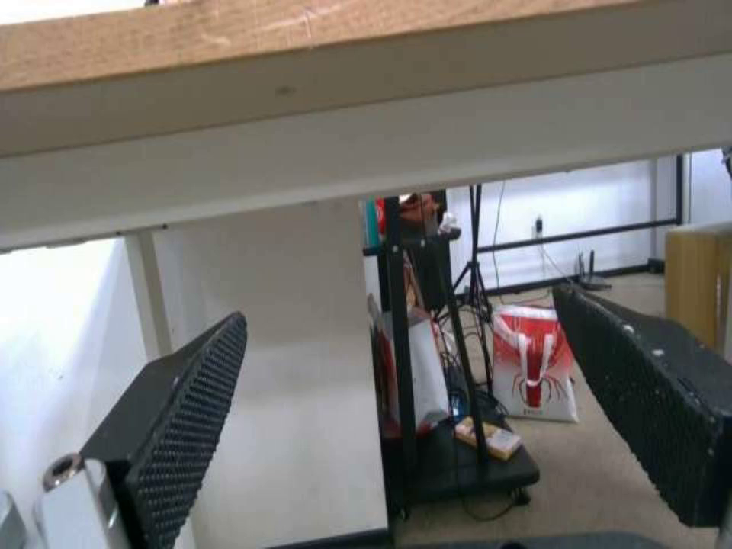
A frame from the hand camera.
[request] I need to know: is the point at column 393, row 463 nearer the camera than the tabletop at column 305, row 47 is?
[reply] No
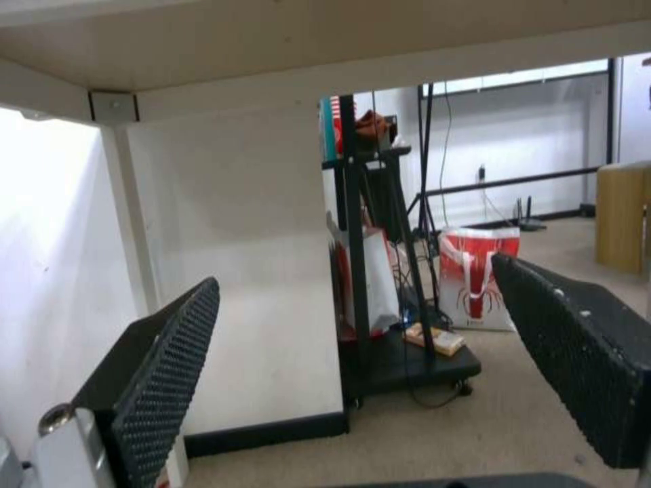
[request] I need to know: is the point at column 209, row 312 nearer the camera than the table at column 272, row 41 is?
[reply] Yes
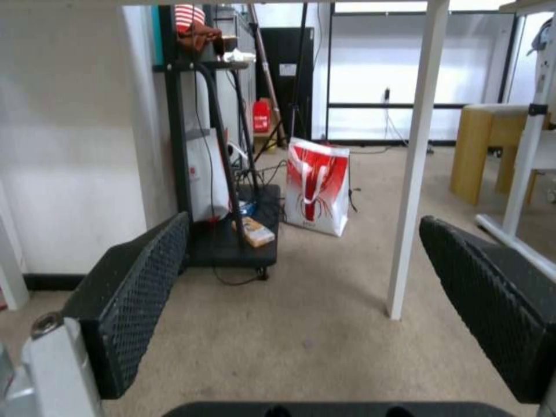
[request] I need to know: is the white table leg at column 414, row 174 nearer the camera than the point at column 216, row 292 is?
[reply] Yes
